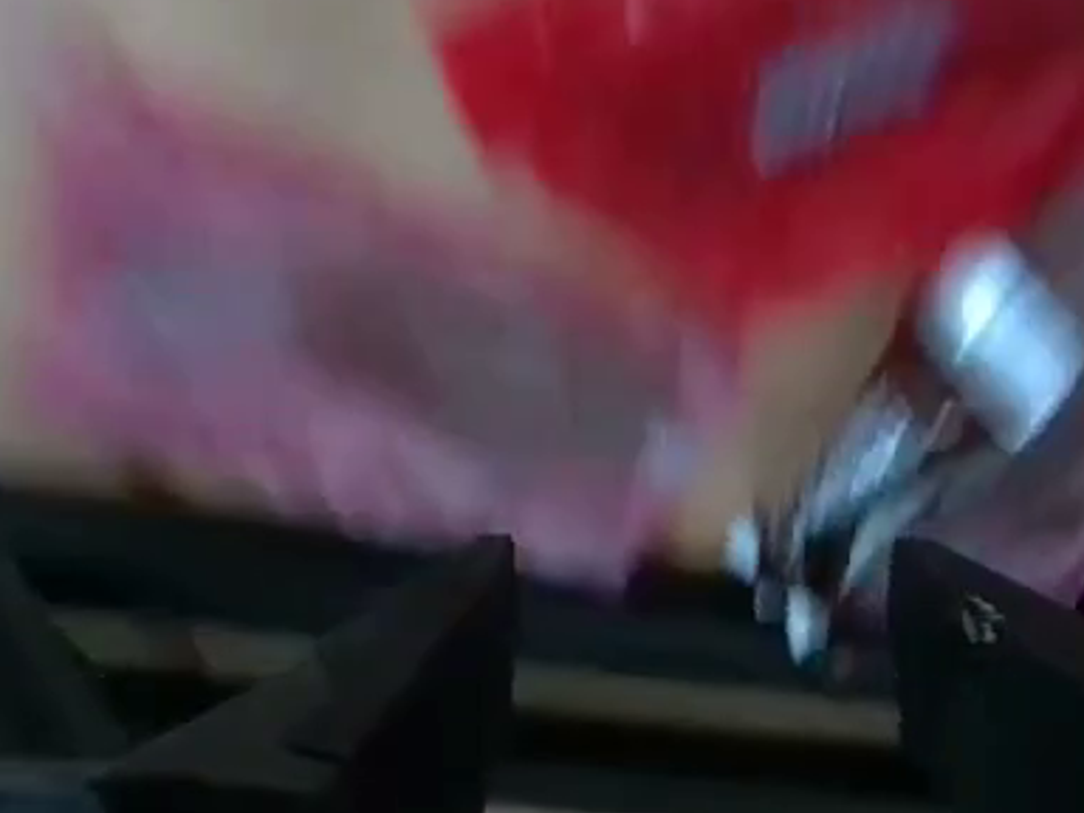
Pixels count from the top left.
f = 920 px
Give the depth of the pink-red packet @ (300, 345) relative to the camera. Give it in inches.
6.3 in.
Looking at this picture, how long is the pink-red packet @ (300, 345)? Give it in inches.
4.6 in.
